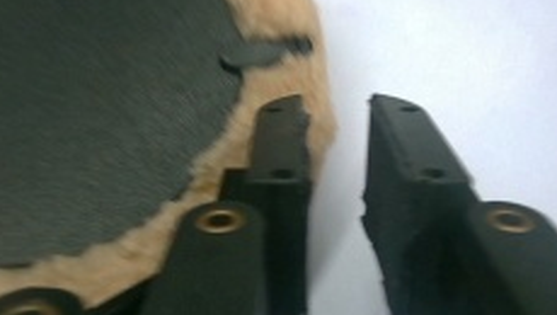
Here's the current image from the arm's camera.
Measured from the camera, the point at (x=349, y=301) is 128 millimetres away.
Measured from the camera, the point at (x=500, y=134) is 152 millimetres away.
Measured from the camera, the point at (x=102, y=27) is 128 millimetres away.
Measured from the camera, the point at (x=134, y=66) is 124 millimetres away.
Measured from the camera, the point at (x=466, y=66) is 162 millimetres away.
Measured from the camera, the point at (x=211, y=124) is 106 millimetres away.
